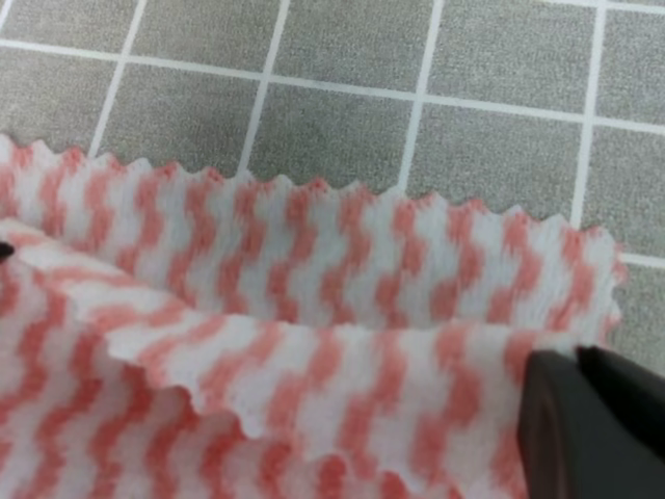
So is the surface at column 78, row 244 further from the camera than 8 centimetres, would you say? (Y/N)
Y

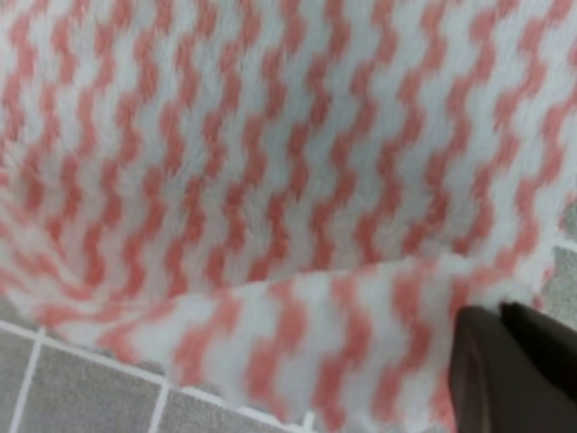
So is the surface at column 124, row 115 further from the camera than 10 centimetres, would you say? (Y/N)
Y

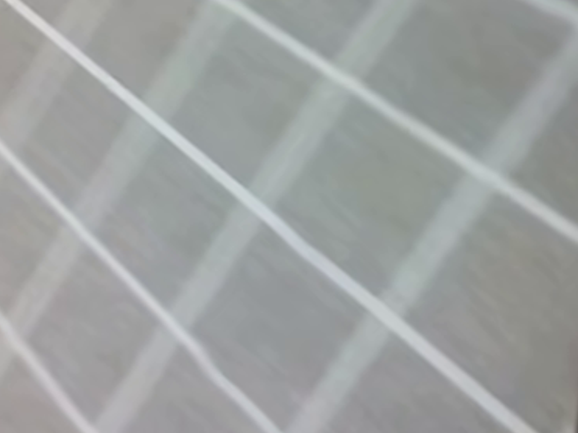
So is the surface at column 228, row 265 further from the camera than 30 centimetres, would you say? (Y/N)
N

